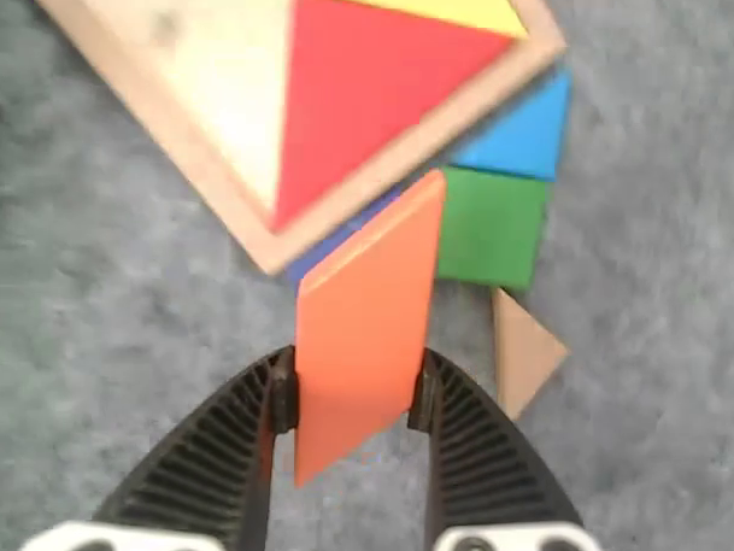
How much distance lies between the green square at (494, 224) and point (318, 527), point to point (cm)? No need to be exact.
12cm
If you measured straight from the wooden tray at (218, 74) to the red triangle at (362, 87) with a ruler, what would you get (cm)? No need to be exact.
4cm
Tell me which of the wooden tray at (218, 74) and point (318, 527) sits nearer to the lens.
the wooden tray at (218, 74)
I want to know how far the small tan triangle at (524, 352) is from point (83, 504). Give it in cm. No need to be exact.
16cm
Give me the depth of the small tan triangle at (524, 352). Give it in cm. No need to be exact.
19cm
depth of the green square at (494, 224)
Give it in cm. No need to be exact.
18cm
